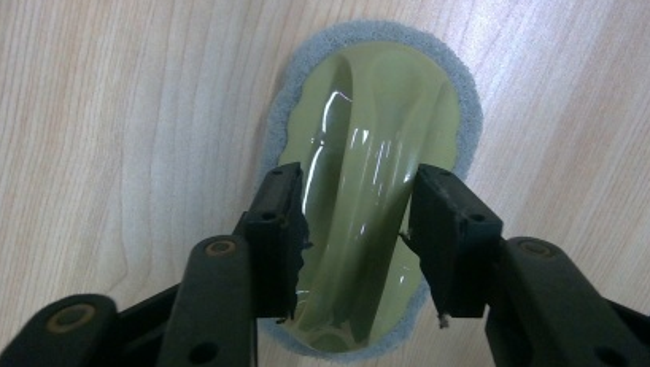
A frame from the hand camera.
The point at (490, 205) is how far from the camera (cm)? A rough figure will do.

The point at (490, 205) sits about 16 centimeters away.

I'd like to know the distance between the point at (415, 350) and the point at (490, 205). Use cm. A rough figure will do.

Roughly 8 centimeters in a straight line.

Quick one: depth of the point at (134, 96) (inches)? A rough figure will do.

6 inches or so.

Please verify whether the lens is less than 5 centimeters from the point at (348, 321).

nope

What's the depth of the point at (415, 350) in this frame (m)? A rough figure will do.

Roughly 0.17 meters from the viewpoint.

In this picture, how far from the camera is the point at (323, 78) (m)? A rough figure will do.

The depth is 0.10 meters.

